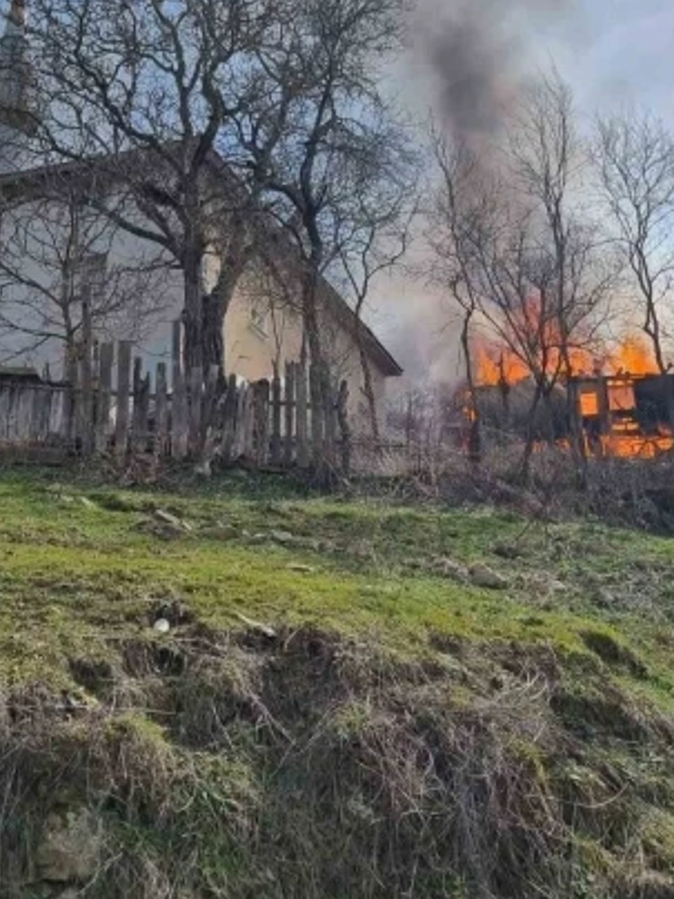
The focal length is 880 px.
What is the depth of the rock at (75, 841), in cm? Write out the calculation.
Edges: (69, 809), (69, 883)
Physical size: about 25.8 cm
Size in pixels = 883 - 809 = 74 px
Distance = focal length * physical size / size in pixels = 880 * 25.8 / 74 = 306.8 cm
